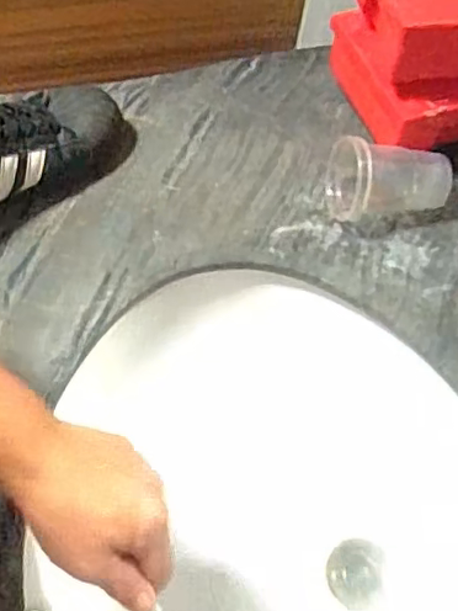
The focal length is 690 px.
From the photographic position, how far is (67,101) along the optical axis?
59.5 cm

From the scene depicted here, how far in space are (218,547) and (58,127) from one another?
1.317ft

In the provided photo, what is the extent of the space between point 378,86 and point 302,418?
29.6cm

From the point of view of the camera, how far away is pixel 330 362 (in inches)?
24.75

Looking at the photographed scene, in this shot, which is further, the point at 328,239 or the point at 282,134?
the point at 282,134

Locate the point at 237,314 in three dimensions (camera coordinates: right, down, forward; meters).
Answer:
(0.007, 0.008, 0.630)

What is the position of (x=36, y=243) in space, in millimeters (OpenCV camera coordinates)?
(-162, -52, 574)

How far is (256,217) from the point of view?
609mm

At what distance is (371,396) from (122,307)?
236mm

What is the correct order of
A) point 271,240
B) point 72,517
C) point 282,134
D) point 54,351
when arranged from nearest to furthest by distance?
point 72,517 < point 54,351 < point 271,240 < point 282,134

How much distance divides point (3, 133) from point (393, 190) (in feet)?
1.10

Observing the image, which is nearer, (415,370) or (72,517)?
(72,517)

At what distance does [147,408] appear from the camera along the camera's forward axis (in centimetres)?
64.2

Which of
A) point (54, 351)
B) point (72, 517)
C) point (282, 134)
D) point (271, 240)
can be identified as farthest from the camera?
point (282, 134)

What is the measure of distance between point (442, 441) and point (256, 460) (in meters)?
0.16

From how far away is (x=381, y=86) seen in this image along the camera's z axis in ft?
1.91

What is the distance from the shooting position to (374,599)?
1.973 feet

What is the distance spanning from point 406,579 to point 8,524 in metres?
0.34

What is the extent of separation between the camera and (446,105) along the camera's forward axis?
0.58 metres

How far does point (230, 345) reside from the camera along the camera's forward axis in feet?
2.10

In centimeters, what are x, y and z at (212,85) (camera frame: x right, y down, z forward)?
(-1.7, -21.7, 68.5)

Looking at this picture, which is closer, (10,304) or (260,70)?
(10,304)

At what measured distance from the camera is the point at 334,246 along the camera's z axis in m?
0.59
